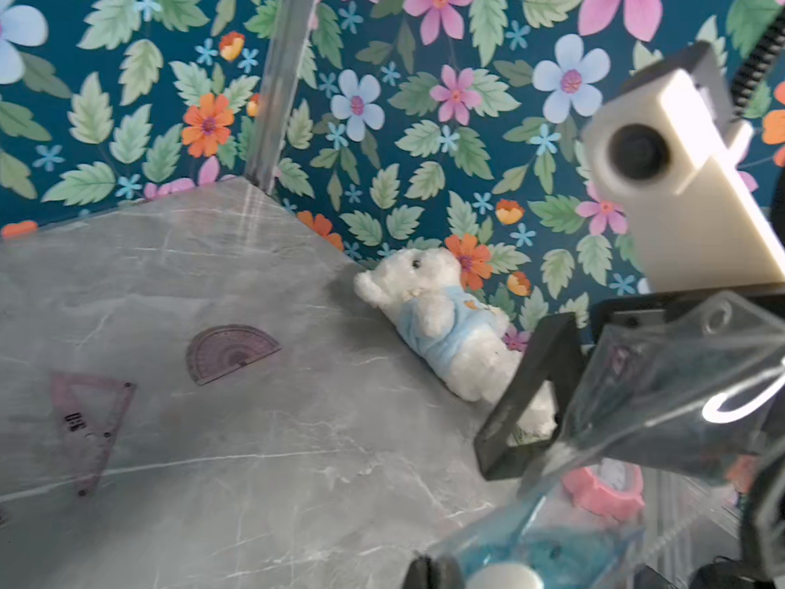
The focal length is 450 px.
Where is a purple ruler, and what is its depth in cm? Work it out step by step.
Pixel: (90, 399)
Opposite edges: (74, 474), (95, 375)
Size in the image = sqrt((95 - 74)**2 + (474 - 375)**2) = 101 px
Real size ~ 8.5 cm
Distance from the camera = focal length * real size / size in the image = 450 * 8.5 / 101 = 37.9 cm
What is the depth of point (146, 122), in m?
0.543
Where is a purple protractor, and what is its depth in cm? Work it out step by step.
Pixel: (225, 348)
Opposite edges: (186, 365), (261, 331)
Size in the image = sqrt((261 - 186)**2 + (365 - 331)**2) = 82 px
Real size ~ 8.4 cm
Distance from the camera = focal length * real size / size in the image = 450 * 8.4 / 82 = 46.1 cm
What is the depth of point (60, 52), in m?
0.426
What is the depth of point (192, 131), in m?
0.606
